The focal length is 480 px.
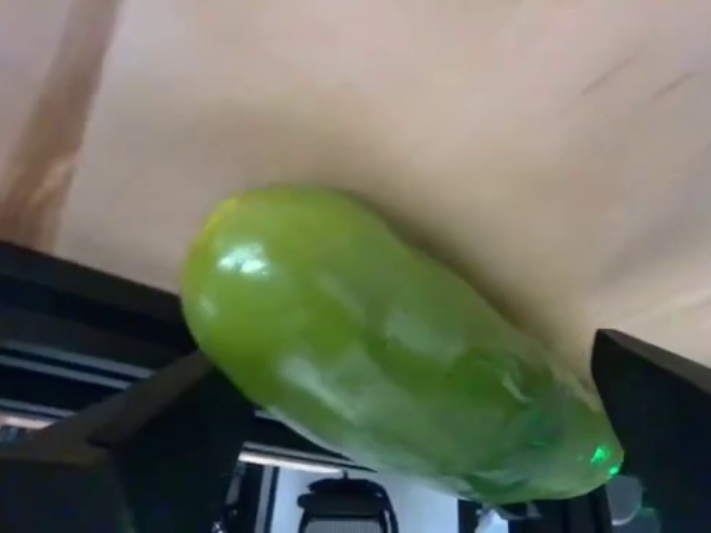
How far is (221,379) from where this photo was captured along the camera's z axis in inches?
3.44

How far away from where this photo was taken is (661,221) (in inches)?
4.05

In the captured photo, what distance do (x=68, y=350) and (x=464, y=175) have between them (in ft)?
0.317

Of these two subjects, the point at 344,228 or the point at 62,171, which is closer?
the point at 344,228

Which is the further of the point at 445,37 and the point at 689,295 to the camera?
the point at 689,295

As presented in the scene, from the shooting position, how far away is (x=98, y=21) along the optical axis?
2.86 inches

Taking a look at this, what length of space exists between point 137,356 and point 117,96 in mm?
64

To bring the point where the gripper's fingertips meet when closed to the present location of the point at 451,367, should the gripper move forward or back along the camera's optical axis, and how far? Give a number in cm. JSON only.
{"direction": "back", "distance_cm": 2.2}

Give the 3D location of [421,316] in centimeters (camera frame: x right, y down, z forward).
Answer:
(1.2, 0.9, 8.4)

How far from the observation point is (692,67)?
0.232ft

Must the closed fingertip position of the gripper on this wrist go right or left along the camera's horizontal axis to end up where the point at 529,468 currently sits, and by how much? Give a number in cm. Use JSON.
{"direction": "right", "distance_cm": 2.1}

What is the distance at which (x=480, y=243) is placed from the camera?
4.49 inches

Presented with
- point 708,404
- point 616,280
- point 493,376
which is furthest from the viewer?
point 616,280

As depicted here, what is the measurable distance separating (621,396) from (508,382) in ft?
0.074

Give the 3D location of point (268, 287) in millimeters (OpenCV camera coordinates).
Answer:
(-13, 3, 77)

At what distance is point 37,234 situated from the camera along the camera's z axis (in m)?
0.120

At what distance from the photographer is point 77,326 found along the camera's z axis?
11.8 centimetres

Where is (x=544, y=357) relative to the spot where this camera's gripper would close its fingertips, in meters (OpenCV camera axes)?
(0.024, 0.000, -0.006)

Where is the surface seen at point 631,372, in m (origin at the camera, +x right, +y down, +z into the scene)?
(0.053, 0.020, 0.087)

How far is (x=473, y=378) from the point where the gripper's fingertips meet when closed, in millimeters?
20

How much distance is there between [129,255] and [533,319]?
0.117 m

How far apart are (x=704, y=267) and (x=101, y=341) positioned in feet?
0.498

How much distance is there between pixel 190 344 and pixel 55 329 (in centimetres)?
3.0

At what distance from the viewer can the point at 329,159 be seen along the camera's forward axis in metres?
0.093

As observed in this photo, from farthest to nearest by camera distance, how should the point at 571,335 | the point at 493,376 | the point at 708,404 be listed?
the point at 571,335 → the point at 493,376 → the point at 708,404

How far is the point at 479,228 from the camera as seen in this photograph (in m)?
0.109

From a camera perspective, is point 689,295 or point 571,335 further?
point 571,335
